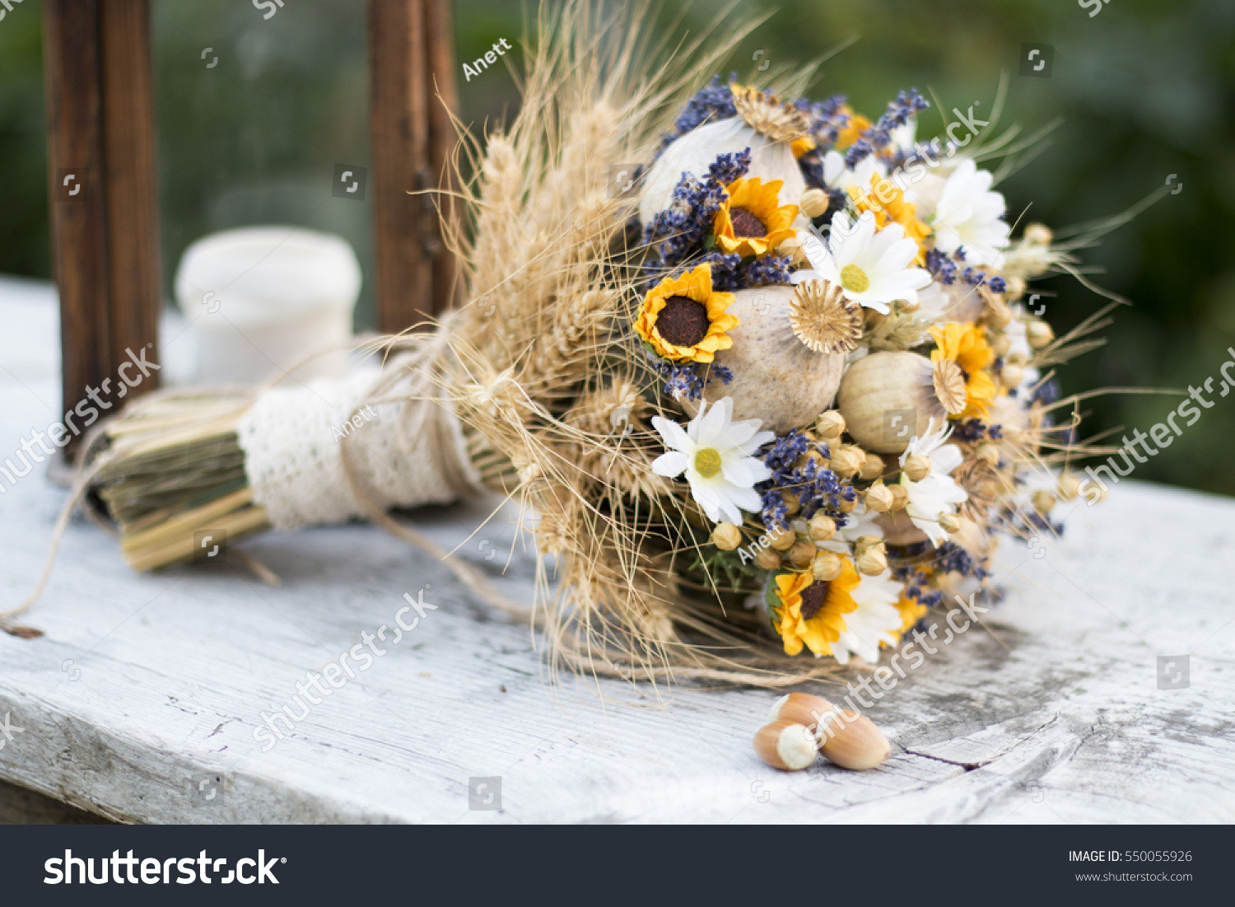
Width-wise, the yellow sunflower at (687, 318) comes in at 28mm.
The white candle has a width of 62mm.
Measured end to end, the white lace ribbon wrap is approximately 76mm.
For the dried poppy pod at (772, 365), the width is 41mm.
Straight-line distance, the dried poppy pod at (772, 365) to the white daisy flower at (715, 460): 31mm.
